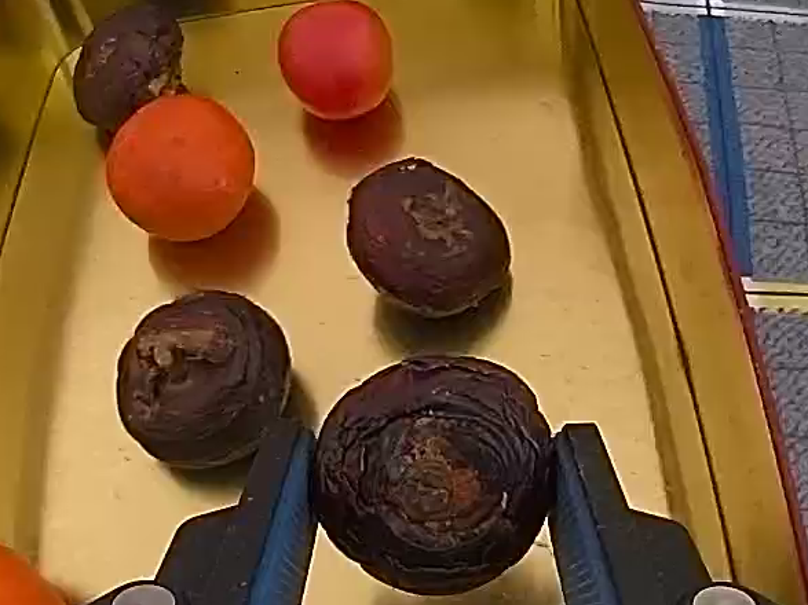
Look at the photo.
Q1. If a box is put right beside the orange fruit at 183,158 on its right-hand side in the picture, is it horizontally closer to the red tomato at 336,47 than the orange fruit at 183,158 is?
A1. yes

Q2. If the image were rotated by 180 degrees, would the red tomato at 336,47 lie to the left or right of the orange fruit at 183,158?
A2. left

Q3. If a scanner read this picture from top to bottom, which of the orange fruit at 183,158 or the red tomato at 336,47 would get scanned first?
A3. the red tomato

